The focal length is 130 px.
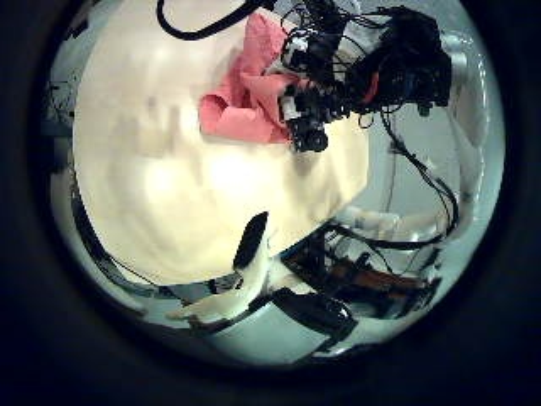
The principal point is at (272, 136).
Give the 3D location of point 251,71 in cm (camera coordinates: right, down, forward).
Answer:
(-3.0, -9.2, 16.8)

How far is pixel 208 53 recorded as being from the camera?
21.0cm

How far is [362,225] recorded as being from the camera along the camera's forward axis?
40.7cm

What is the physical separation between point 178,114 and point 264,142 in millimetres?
174

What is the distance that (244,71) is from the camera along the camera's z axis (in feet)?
0.560

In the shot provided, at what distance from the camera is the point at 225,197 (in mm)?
228

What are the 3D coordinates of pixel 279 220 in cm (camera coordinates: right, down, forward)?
(2.0, 22.3, 30.3)

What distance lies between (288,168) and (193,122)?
0.784 ft

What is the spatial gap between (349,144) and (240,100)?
0.519 meters

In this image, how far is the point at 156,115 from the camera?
0.532 feet

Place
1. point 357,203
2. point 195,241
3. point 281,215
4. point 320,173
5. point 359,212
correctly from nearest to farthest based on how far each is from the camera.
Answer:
point 195,241 < point 281,215 < point 320,173 < point 359,212 < point 357,203

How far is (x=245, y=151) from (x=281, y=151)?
9.3 cm

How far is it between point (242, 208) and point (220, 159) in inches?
4.61

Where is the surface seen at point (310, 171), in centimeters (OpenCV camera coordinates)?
(11.4, 10.5, 37.1)

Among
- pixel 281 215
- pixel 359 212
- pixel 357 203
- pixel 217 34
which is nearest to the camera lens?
pixel 217 34

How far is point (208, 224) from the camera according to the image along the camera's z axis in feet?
0.666

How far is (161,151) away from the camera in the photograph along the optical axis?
0.167m

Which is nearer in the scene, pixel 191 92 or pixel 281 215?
pixel 191 92

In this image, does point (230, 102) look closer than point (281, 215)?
Yes

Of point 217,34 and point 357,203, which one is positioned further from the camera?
point 357,203

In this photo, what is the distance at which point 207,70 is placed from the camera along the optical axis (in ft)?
0.691

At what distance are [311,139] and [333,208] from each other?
0.449 meters

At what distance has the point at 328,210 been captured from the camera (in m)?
0.439
